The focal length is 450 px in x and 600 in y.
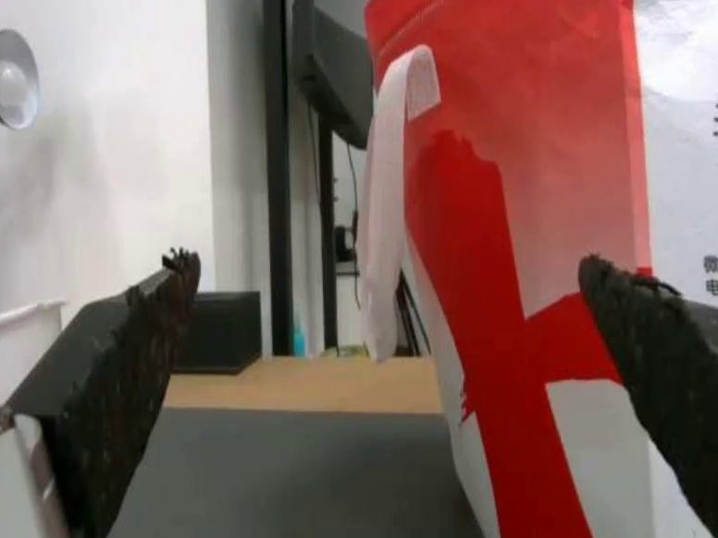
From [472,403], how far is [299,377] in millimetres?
527

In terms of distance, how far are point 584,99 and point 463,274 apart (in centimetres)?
7.7

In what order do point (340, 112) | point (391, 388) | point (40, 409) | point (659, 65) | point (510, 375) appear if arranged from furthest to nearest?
1. point (340, 112)
2. point (391, 388)
3. point (510, 375)
4. point (659, 65)
5. point (40, 409)

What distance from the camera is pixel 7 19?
0.917 metres

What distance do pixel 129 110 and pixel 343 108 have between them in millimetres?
469

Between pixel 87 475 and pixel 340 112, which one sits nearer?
pixel 87 475

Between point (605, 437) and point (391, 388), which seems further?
point (391, 388)

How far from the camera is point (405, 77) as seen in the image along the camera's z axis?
8.56 inches

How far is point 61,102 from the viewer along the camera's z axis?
917 millimetres

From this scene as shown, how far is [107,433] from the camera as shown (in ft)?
0.259

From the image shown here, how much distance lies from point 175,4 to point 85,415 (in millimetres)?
950

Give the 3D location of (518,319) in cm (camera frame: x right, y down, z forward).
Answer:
(6.7, 1.6, 19.1)

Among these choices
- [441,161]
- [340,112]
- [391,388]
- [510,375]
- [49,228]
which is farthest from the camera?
[340,112]

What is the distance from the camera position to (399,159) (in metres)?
0.223

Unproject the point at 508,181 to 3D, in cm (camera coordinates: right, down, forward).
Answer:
(6.4, -2.8, 19.4)

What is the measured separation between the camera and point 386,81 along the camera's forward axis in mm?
229

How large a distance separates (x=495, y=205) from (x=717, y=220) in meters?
0.077

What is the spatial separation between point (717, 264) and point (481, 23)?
0.382ft

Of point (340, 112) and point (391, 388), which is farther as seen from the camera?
point (340, 112)

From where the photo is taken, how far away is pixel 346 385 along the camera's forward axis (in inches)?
26.76

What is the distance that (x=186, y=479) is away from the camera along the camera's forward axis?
0.427 m

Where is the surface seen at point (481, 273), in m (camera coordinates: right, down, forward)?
(0.056, 0.001, 0.207)

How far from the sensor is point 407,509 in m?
0.370
